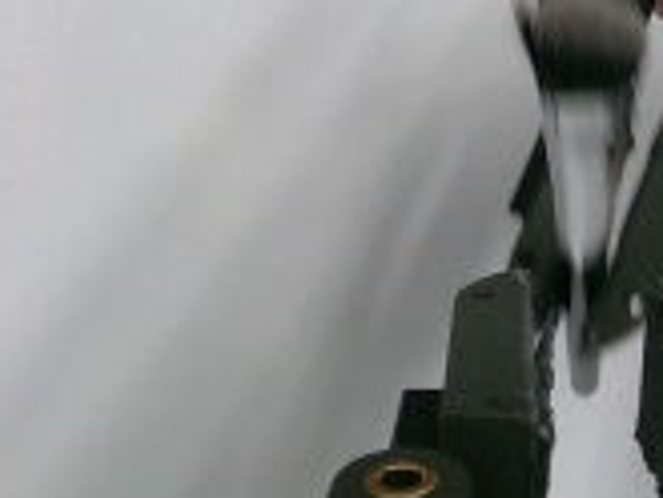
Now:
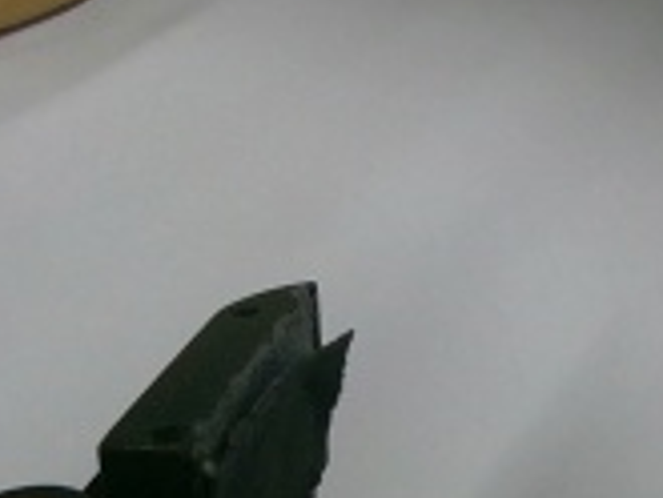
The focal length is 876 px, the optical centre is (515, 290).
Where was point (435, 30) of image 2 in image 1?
[93, 274]
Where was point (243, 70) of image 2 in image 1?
out of view
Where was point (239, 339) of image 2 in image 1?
on the gripper
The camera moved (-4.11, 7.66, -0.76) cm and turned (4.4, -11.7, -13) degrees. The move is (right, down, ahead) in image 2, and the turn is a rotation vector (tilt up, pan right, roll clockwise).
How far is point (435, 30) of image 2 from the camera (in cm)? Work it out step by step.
Match in image 1: (93, 274)
Lens distortion: small
With the camera's turn undone = (93, 274) rotated by (-4.4, 11.7, 13) degrees = (301, 271)
Parallax in y = 271 - 30 = 241 px
Pixels from centre = 271 - 290 = -19 px
Depth = (focal length · move down - pixels from centre · move ahead) / parallax = (876 · 7.66 - (-19) · (-0.76)) / 241 = (6710.16 - 14.44) / 241 = 6695.72 / 241 = 27.8 cm
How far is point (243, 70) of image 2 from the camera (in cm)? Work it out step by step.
Match in image 1: out of view, so can't triangulate
Depth ≈ 25.2 cm
